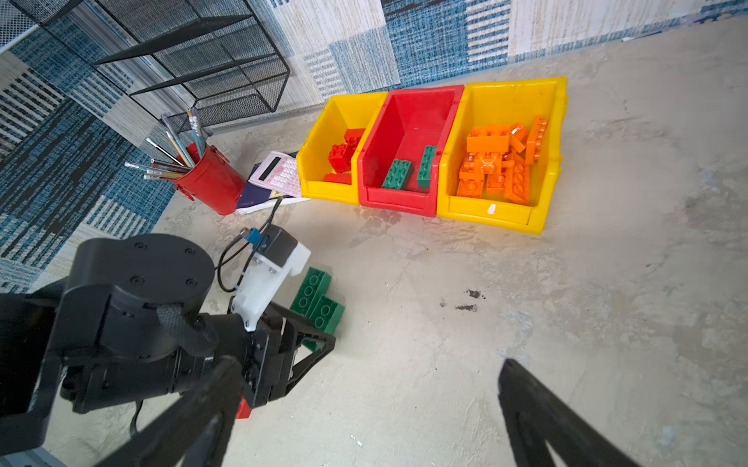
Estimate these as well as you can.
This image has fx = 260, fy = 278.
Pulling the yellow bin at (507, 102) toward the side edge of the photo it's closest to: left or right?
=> right
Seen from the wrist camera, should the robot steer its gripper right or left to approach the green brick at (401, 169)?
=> right
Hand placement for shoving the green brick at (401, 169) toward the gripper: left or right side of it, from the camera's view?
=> right
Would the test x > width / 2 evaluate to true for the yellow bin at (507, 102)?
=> yes
